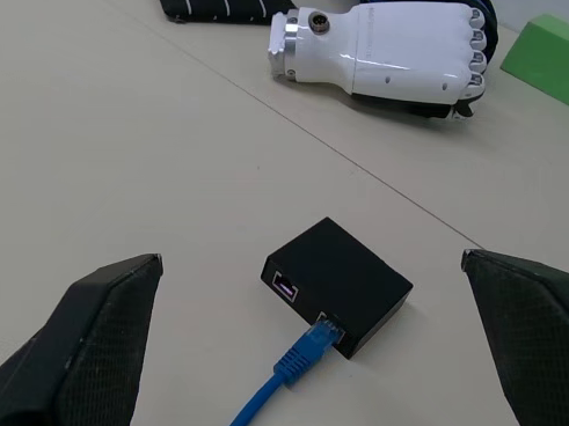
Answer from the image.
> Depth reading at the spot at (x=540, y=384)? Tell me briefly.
I'd say 75 mm.
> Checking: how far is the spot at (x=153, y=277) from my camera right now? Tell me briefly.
The spot at (x=153, y=277) sits about 96 mm away.
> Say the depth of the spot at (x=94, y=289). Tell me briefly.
About 74 mm.
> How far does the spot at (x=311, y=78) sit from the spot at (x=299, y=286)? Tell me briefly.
Best guess: 212 mm.
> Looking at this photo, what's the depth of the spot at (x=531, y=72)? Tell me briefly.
Maybe 556 mm.
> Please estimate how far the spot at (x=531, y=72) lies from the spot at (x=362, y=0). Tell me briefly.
Around 260 mm, point to point.
